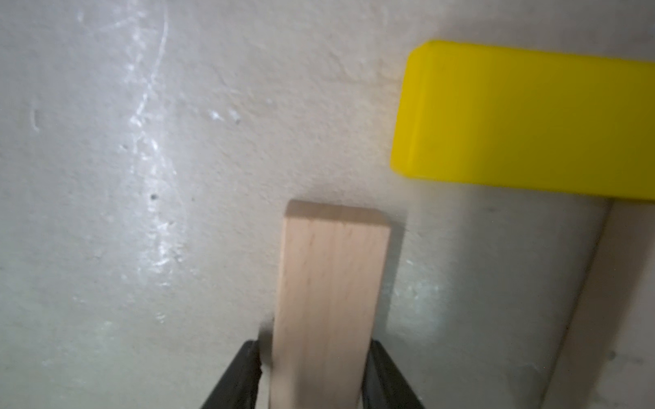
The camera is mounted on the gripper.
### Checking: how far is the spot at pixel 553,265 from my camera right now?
Depth: 9.7 cm.

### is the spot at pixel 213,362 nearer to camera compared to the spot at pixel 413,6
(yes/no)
no

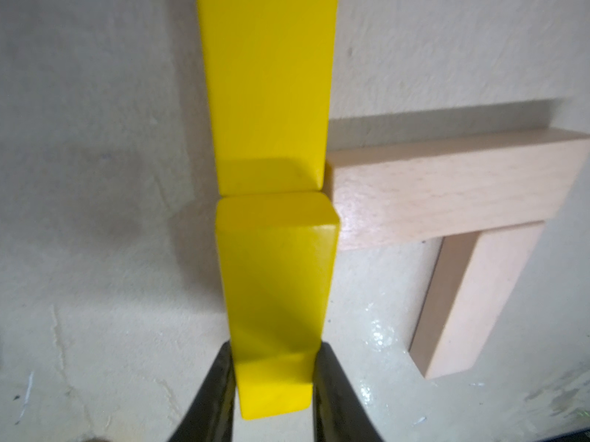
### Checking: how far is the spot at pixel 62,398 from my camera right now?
Depth: 11.2 cm.

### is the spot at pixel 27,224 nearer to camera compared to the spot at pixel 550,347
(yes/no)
yes

